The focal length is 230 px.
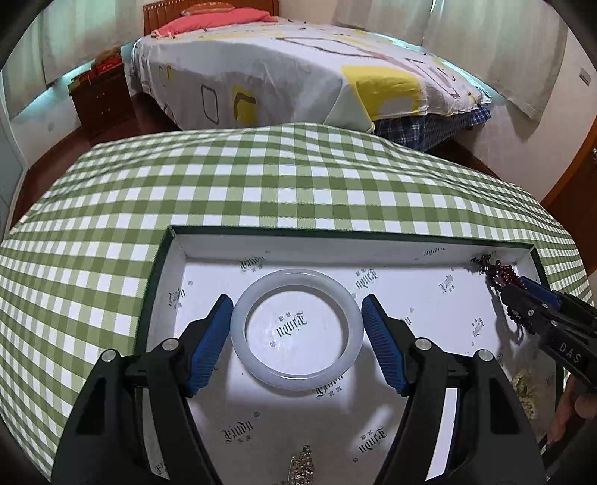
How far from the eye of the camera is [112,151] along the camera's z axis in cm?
24.7

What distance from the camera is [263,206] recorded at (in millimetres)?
178

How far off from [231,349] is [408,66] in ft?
2.313

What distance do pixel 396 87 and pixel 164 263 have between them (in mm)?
392

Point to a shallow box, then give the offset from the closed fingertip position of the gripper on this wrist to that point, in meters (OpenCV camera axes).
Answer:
[175,239], offset (-0.074, -0.036, -0.005)

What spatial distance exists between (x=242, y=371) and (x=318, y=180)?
0.519ft

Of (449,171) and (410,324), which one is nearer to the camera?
(410,324)

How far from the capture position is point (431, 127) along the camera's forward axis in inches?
19.96

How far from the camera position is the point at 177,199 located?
6.80 inches

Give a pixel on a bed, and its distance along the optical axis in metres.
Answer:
[299, 67], 0.266 metres

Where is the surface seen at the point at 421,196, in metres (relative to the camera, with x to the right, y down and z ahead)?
(0.114, -0.042, 0.190)

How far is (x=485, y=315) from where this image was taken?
0.138 metres

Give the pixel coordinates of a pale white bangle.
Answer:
(351,351)

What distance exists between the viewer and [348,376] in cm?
11.5

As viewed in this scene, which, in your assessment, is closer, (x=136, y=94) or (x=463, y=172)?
(x=463, y=172)

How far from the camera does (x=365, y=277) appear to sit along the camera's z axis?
150 mm

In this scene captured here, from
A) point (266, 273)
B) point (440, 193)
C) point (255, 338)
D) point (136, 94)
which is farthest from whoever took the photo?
point (136, 94)

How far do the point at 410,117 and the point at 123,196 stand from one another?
0.482 metres

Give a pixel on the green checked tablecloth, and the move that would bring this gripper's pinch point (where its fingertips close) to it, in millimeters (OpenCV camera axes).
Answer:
(261,179), offset (-31, -87, 60)

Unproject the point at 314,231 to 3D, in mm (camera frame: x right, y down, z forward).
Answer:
(9, -5, 131)

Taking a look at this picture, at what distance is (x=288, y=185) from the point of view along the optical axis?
19.0cm
